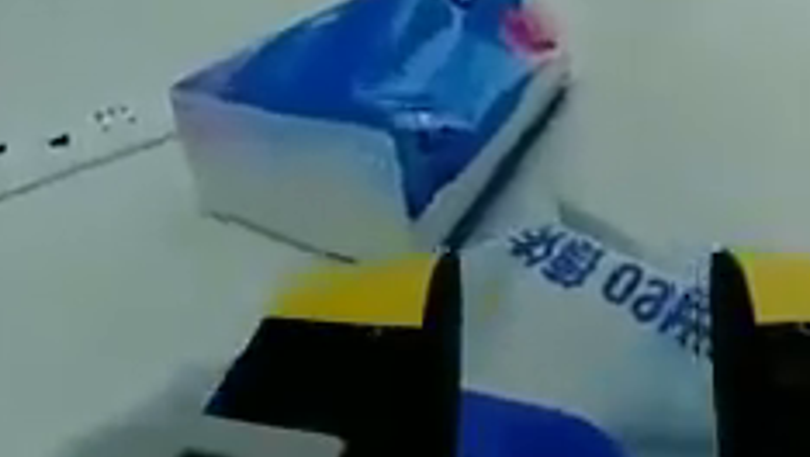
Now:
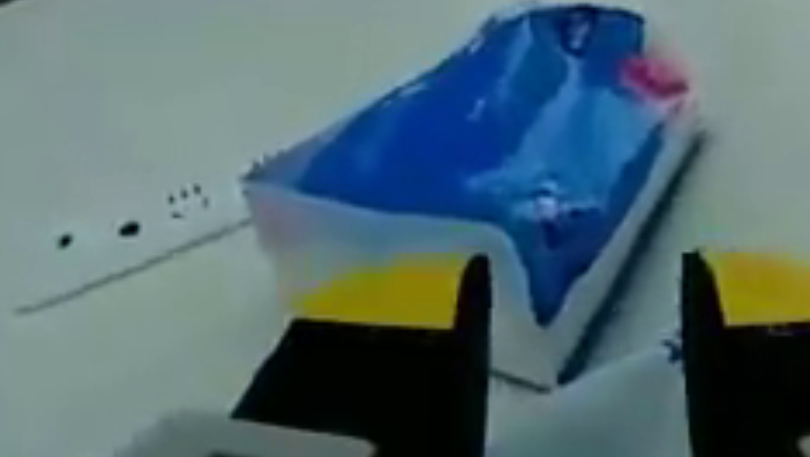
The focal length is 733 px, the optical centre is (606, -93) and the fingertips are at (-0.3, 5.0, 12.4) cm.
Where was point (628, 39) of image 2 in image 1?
out of view
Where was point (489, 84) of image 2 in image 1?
[386, 22]
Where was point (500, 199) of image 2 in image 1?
[387, 110]
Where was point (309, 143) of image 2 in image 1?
[229, 61]
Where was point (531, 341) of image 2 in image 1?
[400, 229]
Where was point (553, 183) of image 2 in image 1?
[431, 103]
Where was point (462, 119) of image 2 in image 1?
[360, 47]
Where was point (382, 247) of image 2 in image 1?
[289, 146]
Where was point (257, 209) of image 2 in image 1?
[182, 121]
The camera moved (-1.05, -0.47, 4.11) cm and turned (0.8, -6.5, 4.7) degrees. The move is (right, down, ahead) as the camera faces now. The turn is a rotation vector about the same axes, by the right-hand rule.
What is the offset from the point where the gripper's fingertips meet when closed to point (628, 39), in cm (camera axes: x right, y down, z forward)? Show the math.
In image 1: out of view, so can't triangulate
Depth by eye ≈ 26.7 cm
Right of the camera = (x - centre x) × depth / focal length = (628 - 606) × 26.7 / 733 = 0.8 cm
Down from the camera = (y - centre y) × depth / focal length = (39 - (-93)) × 26.7 / 733 = 4.8 cm
Offset = (right, down, depth) - fingertips = (0.8, 4.8, 26.7) - (-0.3, 5.0, 12.4) = (1.1, -0.2, 14.3) cm
Between the fingers? no
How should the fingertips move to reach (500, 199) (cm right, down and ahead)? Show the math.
In image 1: (387, 110)
Lens distortion: noticeable, but triangulation still works here
Without the rotation = (387, 110) rotated by (-0.8, 6.5, -4.7) degrees = (491, 129)
Shift in y = 129 - 199 = -70 px
Pixels from centre = 129 - (-93) = 222 px
Depth = (focal length × move down - pixels from centre × move ahead) / shift = (733 × (-0.47) - 222 × 4.11) / (-70) = (-344.51 - 912.42) / (-70) = -1256.93 / (-70) = 18.0 cm
Right of the camera ≈ -2.8 cm
Down from the camera ≈ 7.6 cm
Offset = (right, down, depth) - fingertips = (-2.8, 7.6, 18.0) - (-0.3, 5.0, 12.4) = (-2.5, 2.6, 5.6) cm
Between the fingers? no
